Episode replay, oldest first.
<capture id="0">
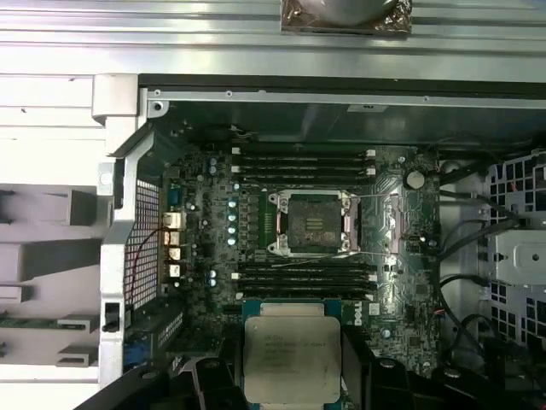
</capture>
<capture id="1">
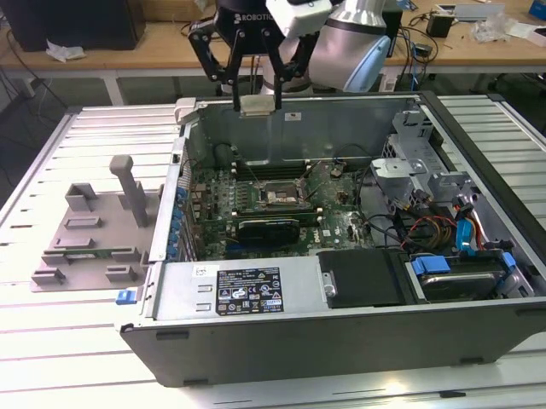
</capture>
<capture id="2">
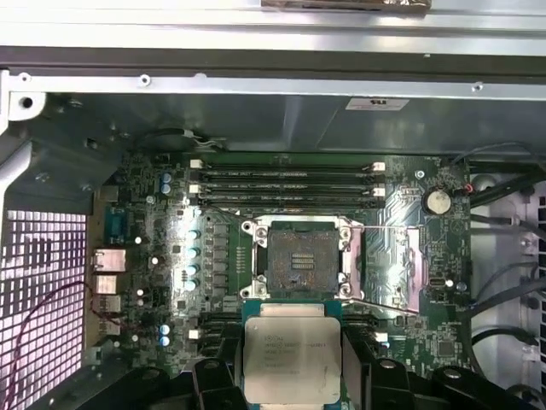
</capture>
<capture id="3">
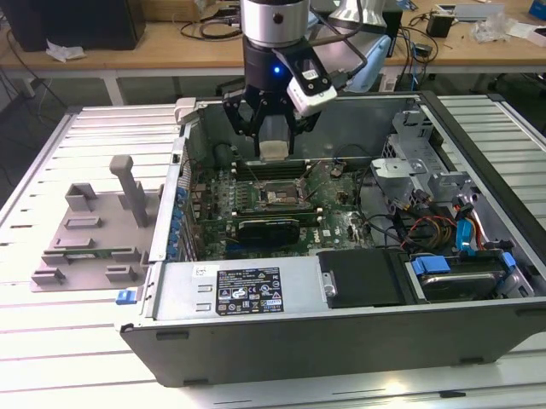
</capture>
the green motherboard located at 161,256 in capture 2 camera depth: 28 cm
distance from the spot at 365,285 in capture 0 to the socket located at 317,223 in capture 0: 9 cm
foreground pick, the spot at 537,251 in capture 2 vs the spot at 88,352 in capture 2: the spot at 88,352 in capture 2
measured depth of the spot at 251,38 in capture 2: 32 cm
